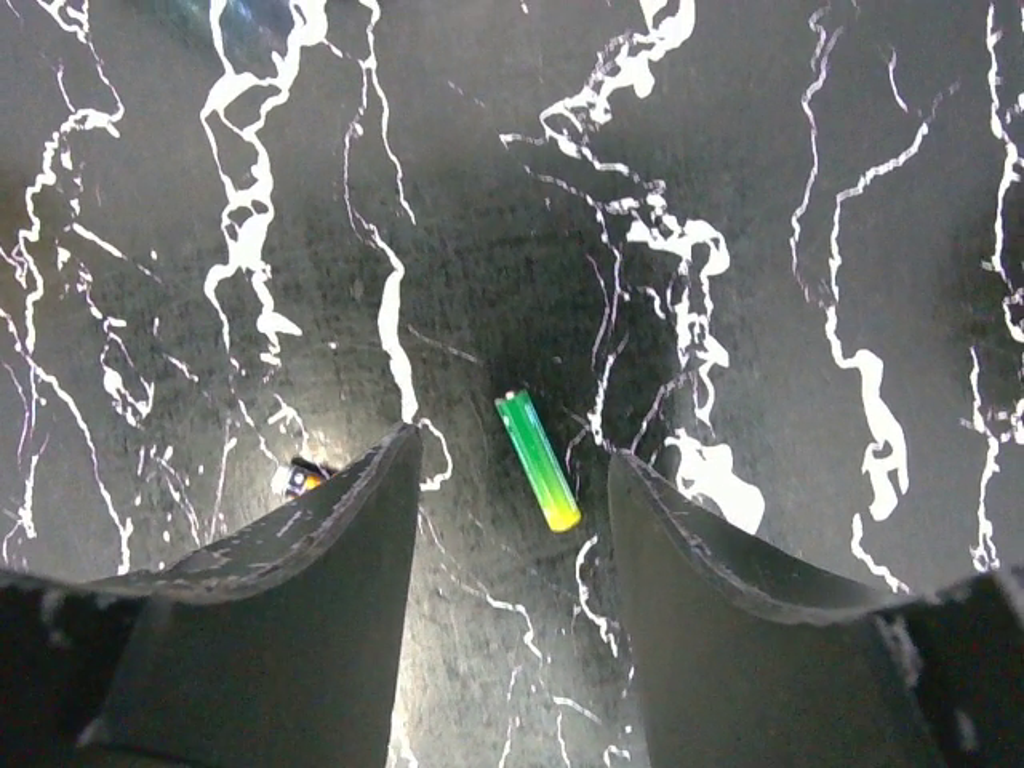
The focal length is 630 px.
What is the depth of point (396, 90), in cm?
18.7
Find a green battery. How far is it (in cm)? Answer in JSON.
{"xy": [517, 412], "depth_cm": 18.7}
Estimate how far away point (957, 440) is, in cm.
19.2
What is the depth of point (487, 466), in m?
0.198
